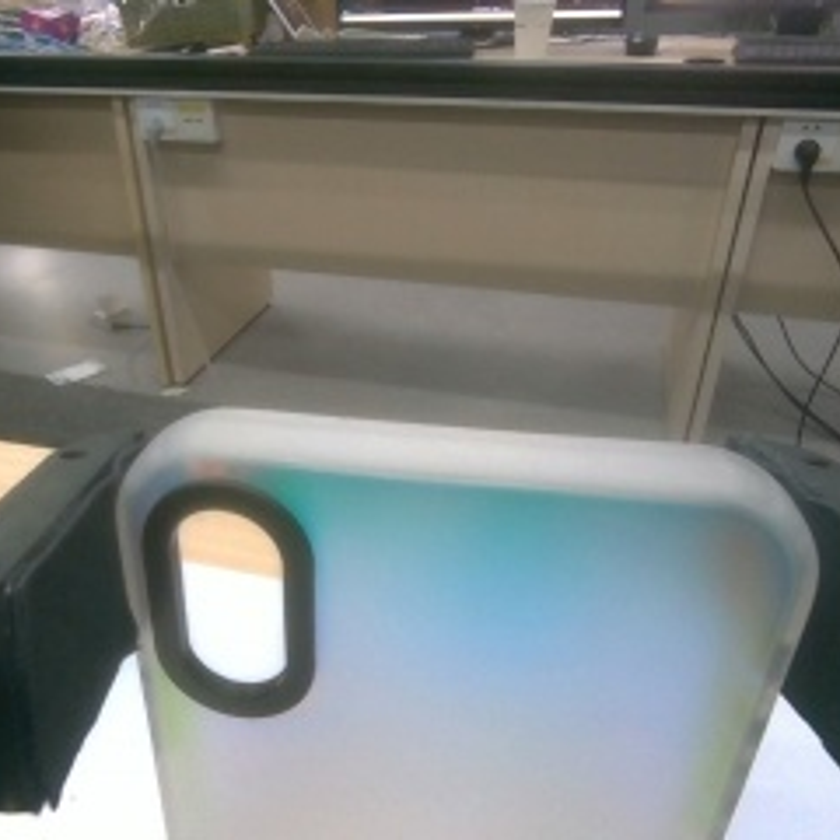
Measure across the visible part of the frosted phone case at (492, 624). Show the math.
Real size ≈ 6.9 cm
Endpoints: (141, 624), (799, 624)
Size in the image = 799 − 141 = 658 px
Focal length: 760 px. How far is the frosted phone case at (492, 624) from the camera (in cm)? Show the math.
Depth = focal length × real size ÷ size in the image = 760 × 6.9 ÷ 658 = 8.0 cm
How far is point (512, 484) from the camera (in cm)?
7.3
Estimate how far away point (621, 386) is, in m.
1.86
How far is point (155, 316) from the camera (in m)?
1.77
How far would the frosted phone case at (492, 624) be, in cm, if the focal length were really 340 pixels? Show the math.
Depth = focal length × real size ÷ size in the image = 340 × 6.9 ÷ 658 = 3.6 cm
